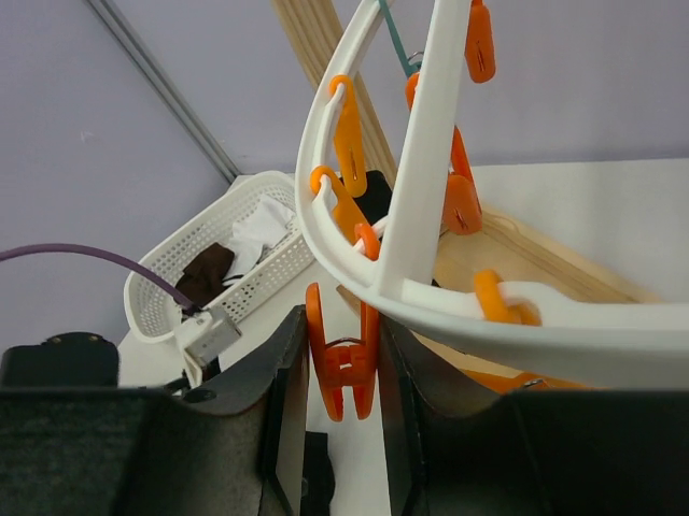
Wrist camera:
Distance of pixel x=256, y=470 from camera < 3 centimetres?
no
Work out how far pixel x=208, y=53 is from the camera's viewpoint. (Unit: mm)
Its depth is about 748 millimetres.
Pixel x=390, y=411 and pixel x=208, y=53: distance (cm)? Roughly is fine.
It comes to 81 centimetres.
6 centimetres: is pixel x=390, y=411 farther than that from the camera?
yes
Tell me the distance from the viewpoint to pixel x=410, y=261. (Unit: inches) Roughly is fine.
It's about 4 inches away.
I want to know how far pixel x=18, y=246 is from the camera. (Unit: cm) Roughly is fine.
Looks like 67 centimetres.
